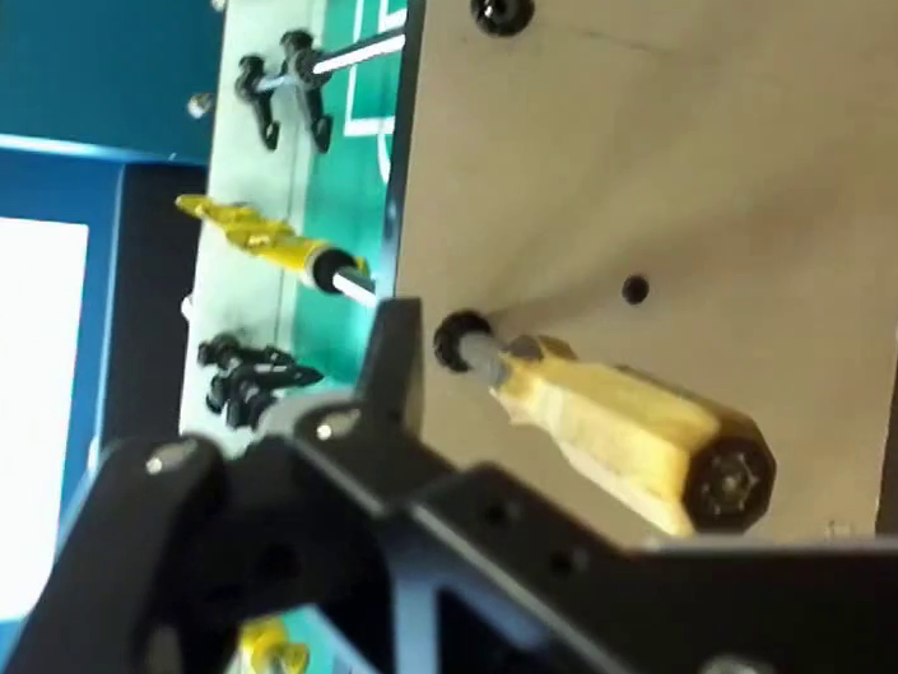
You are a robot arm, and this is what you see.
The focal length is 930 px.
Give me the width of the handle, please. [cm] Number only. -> 3.5
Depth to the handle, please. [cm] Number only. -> 25.4
